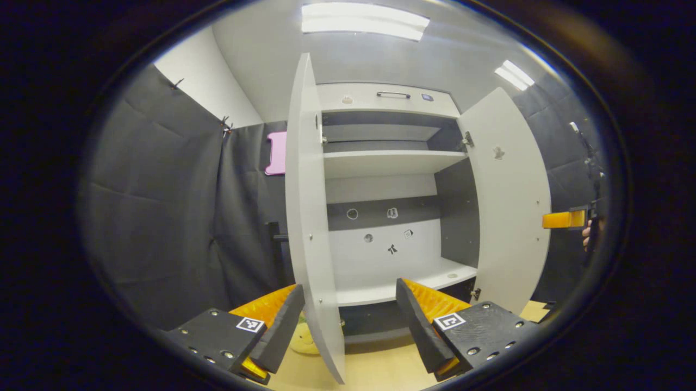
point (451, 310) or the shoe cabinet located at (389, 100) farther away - the shoe cabinet located at (389, 100)
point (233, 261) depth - 0.666 m
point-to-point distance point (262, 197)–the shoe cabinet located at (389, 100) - 0.678 m
